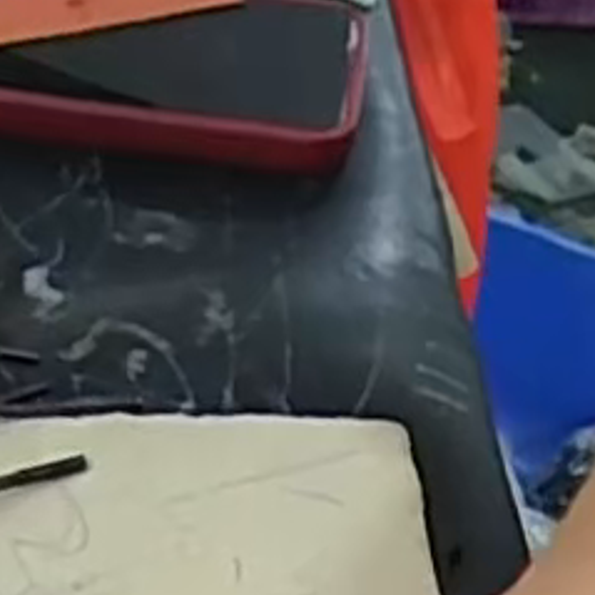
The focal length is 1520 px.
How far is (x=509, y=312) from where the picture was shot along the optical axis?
138.1 cm

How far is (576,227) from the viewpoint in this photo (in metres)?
1.862

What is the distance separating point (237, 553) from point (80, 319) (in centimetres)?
10.1

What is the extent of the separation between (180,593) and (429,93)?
1.706 ft

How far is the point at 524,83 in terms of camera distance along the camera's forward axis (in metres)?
2.154

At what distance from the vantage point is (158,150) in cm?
43.4

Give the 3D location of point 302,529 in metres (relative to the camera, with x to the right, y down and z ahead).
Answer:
(0.001, 0.046, 0.298)

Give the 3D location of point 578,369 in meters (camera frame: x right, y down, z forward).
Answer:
(0.255, 0.066, 1.391)

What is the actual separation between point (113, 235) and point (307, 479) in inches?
4.79

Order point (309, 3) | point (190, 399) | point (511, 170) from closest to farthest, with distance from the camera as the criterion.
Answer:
point (190, 399), point (309, 3), point (511, 170)

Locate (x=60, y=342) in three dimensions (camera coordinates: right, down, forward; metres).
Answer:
(-0.057, 0.011, 0.364)

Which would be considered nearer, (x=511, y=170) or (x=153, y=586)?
(x=153, y=586)

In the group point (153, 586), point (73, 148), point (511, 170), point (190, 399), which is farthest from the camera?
point (511, 170)

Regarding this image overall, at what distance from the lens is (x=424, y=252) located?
0.421m

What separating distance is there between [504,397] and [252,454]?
3.587 feet

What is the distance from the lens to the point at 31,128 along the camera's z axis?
435mm

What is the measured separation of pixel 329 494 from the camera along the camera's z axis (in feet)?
1.010

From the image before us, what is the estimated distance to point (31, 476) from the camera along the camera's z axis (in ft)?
0.975

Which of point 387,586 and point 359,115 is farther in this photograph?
point 359,115

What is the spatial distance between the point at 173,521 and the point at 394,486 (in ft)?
0.155

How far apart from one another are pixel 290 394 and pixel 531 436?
106.3cm

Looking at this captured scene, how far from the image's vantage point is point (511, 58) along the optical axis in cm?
220.2

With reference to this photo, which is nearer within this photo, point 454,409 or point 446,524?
point 446,524
